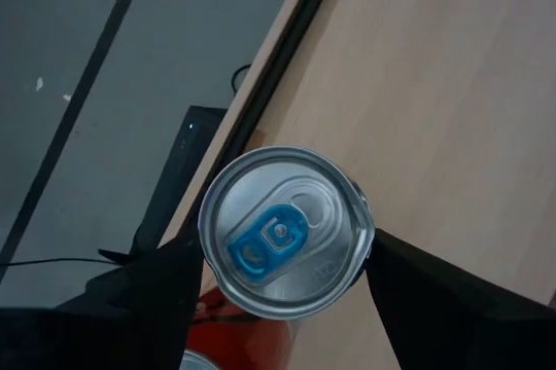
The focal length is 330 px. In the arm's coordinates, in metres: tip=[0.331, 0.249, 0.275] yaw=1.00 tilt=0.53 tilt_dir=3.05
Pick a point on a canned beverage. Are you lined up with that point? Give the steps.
Canned beverage: pixel (287, 227)
Spot straight below the gripper: (285, 245)
Offset right in the image ≈ 0.002 m
Offset up in the image ≈ 0.006 m
Image right, in the arm's axes = (cos(yaw), sin(yaw)) = (cos(1.00), sin(1.00)) = (0.540, 0.841)
Image up, in the arm's axes = (-sin(yaw), cos(yaw)) = (-0.841, 0.540)
Move = offset right * image right + offset up * image up = 0.002 * (0.540, 0.841) + 0.006 * (-0.841, 0.540) = (-0.004, 0.005) m
Target = tip + move = (0.331, 0.249) + (-0.004, 0.005) = (0.327, 0.254) m
Distance to move = sqrt((-0.004)^2 + 0.005^2) = 0.006 m
Lined up (within 0.02 m)? 0.006 < 0.02, so yes
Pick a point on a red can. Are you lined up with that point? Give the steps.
Red can: pixel (242, 342)
Spot straight below the gripper: (285, 245)
Offset right in the image ≈ -0.023 m
Offset up in the image ≈ -0.041 m
Image right, in the arm's axes = (cos(yaw), sin(yaw)) = (cos(1.00), sin(1.00)) = (0.540, 0.841)
Image up, in the arm's axes = (-sin(yaw), cos(yaw)) = (-0.841, 0.540)
Move = offset right * image right + offset up * image up = -0.023 * (0.540, 0.841) + (-0.041) * (-0.841, 0.540) = (0.022, -0.041) m
Target = tip + move = (0.331, 0.249) + (0.022, -0.041) = (0.353, 0.208) m
Distance to move = sqrt(0.022^2 + (-0.041)^2) = 0.047 m
Lined up (within 0.02 m)? 0.047 >= 0.02, so no
